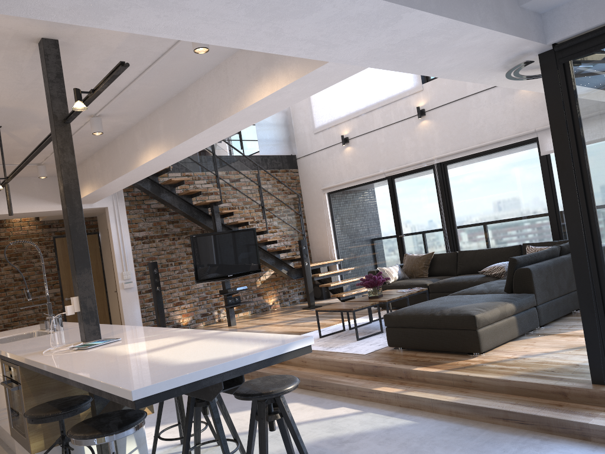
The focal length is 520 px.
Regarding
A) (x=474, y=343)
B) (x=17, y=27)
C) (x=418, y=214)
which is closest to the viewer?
(x=17, y=27)

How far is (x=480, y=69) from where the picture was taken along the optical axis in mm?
3375

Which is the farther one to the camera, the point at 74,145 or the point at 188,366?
the point at 74,145

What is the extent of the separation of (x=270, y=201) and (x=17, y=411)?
19.4 feet

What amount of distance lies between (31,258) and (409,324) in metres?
7.06

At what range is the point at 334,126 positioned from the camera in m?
9.75

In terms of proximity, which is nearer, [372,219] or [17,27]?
[17,27]

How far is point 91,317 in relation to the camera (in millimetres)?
3343

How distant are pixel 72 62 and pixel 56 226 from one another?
622cm

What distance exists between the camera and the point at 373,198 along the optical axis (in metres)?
9.28

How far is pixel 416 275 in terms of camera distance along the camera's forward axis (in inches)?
304

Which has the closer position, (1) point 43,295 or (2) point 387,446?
(2) point 387,446

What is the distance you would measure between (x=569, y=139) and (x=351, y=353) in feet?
9.18

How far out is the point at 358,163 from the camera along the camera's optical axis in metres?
9.38

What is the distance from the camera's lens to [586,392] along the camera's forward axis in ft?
10.3

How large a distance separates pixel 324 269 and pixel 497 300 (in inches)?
208

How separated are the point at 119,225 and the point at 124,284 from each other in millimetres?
931

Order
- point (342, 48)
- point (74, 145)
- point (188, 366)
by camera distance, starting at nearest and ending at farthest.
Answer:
point (188, 366), point (342, 48), point (74, 145)

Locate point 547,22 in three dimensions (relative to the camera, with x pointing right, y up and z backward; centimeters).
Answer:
(143, 124, -306)

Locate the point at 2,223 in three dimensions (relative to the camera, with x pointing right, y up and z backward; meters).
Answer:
(-5.02, 0.20, -8.76)

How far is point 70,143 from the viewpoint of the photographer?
3379 millimetres

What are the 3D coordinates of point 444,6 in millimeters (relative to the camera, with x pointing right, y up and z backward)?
(658, 1061, -2437)

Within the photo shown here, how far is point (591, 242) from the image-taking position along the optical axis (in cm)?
312
